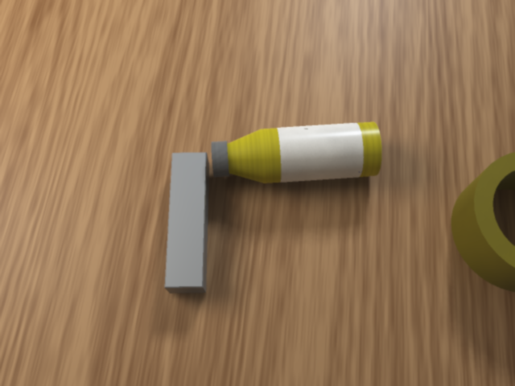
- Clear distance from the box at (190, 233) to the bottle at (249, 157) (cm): 0.5cm
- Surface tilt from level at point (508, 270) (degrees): 90°
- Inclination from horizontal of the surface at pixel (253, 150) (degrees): 23°
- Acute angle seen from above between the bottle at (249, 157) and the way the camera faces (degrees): 86°
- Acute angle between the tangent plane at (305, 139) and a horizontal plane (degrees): 4°
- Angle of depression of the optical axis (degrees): 69°
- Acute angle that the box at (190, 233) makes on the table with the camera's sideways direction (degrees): 89°
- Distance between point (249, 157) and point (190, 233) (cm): 7.7cm
